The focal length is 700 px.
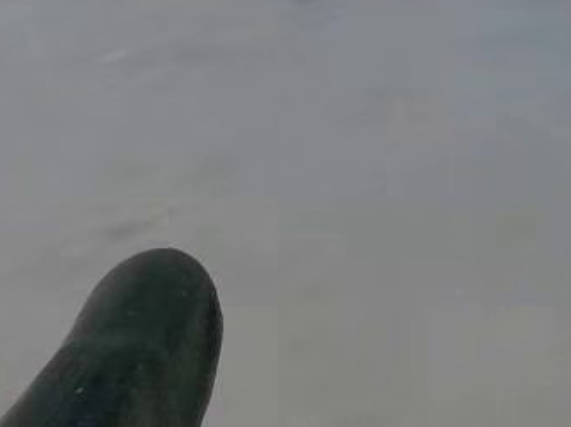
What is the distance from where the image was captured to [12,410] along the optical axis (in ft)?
0.226

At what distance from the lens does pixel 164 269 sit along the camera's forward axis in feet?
0.320

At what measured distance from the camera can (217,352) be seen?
0.346 feet

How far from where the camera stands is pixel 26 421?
66 millimetres

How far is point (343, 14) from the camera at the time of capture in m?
0.474
